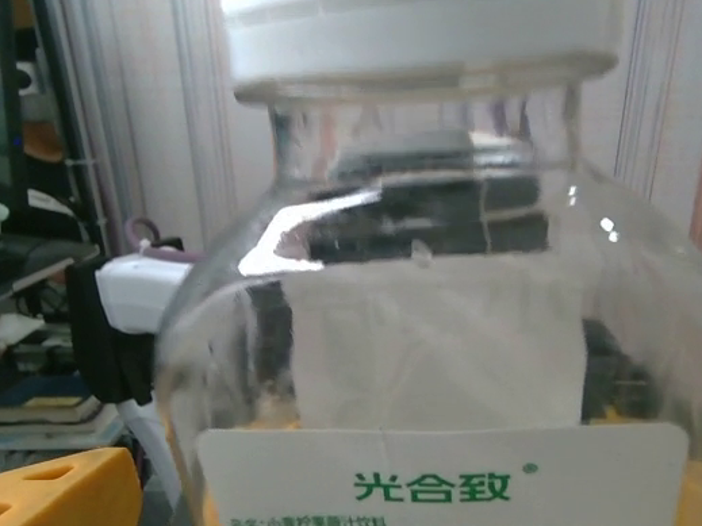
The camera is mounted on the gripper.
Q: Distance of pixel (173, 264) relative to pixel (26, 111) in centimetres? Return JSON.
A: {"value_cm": 40.6}
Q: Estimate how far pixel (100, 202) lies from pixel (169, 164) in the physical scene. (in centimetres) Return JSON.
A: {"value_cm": 10.2}
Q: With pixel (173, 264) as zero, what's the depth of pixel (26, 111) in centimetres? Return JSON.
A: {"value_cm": 25.9}
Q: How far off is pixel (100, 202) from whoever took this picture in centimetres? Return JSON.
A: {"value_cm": 70.5}
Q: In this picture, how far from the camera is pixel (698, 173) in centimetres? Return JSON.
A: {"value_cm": 62.7}
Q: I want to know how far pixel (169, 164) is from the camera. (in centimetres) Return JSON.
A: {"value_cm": 70.1}
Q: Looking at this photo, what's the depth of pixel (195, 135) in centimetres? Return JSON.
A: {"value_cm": 68.5}
